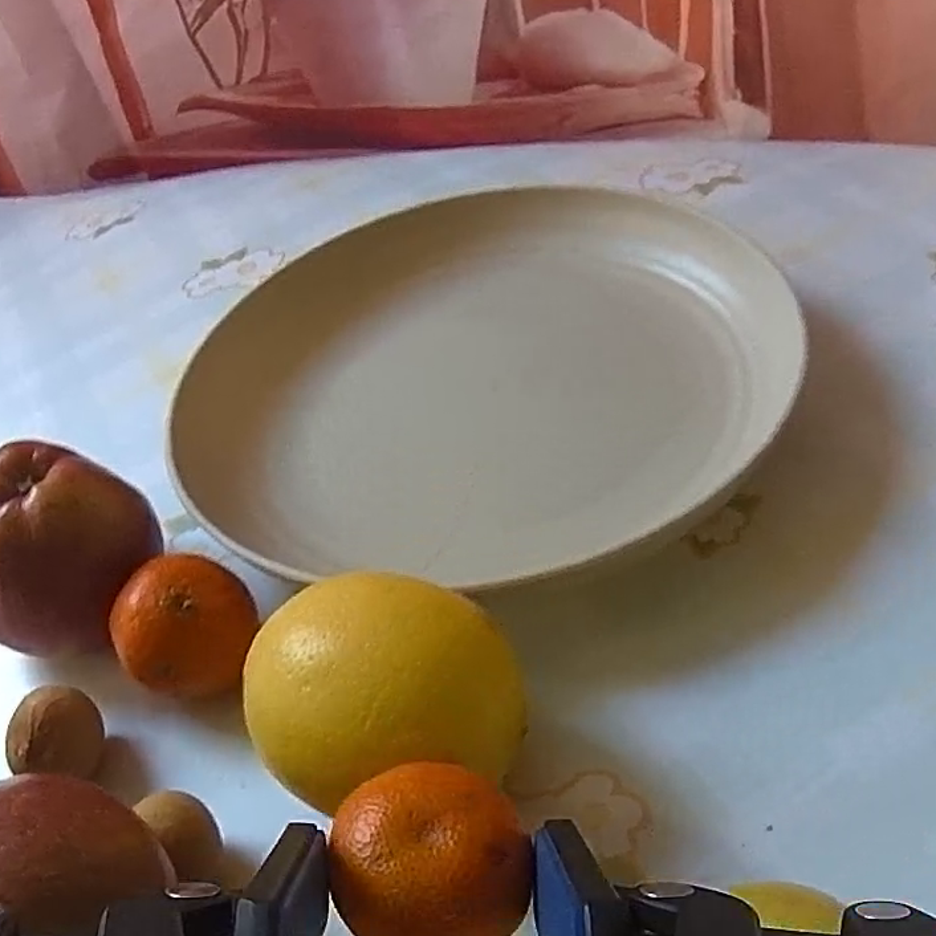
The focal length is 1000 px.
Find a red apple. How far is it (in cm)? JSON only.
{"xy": [45, 534], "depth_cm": 24.8}
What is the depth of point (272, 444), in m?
0.315
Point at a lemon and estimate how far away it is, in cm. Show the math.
Pixel: (377, 672)
Edges: (244, 711), (515, 659)
Size in pixels = sqrt((515 - 244)**2 + (711 - 659)**2) = 276 px
Real size ~ 5.8 cm
Depth = focal length * real size / size in pixels = 1000 * 5.8 / 276 = 21.0 cm
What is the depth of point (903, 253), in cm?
32.0
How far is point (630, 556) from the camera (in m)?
0.233
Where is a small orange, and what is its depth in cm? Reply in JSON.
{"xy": [427, 846], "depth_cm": 13.3}
